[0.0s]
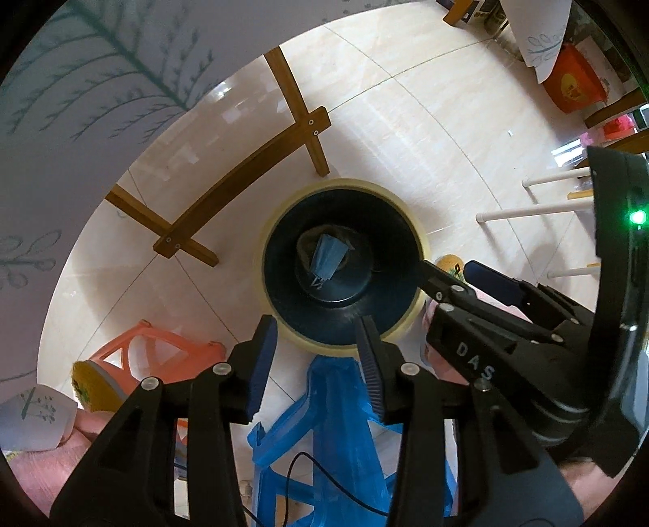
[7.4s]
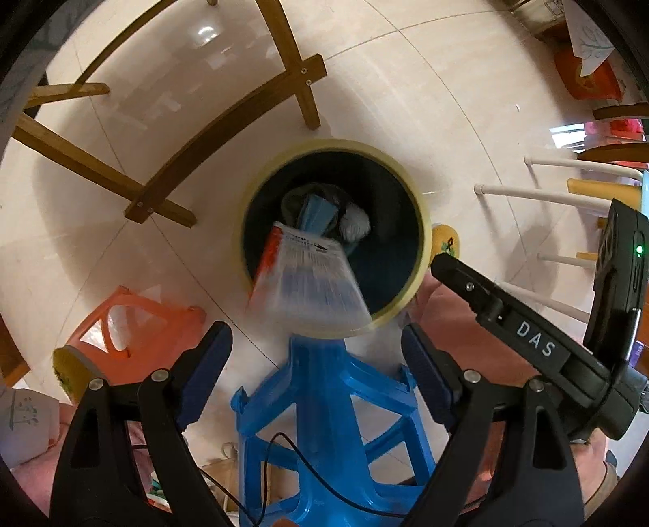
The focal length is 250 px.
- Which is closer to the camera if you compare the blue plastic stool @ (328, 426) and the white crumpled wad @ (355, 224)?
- Should be the blue plastic stool.
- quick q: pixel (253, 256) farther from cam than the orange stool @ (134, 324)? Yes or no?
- No.
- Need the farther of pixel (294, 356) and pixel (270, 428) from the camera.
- Probably pixel (270, 428).
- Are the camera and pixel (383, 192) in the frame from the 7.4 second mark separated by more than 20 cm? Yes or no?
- Yes.
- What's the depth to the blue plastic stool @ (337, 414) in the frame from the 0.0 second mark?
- Approximately 38.5 cm.
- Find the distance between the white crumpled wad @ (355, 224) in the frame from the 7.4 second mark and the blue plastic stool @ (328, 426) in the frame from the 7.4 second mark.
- Just about 36.4 cm.
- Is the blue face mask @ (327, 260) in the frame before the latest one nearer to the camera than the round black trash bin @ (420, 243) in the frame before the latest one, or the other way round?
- The nearer one is the round black trash bin.
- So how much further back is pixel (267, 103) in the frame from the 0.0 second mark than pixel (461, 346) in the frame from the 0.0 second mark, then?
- Roughly 53.7 cm farther from the camera.
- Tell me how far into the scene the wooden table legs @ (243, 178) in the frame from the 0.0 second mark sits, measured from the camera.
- I'd estimate 46.0 cm.
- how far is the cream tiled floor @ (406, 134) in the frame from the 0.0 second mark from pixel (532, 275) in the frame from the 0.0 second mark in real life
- Around 60.7 cm, point to point.
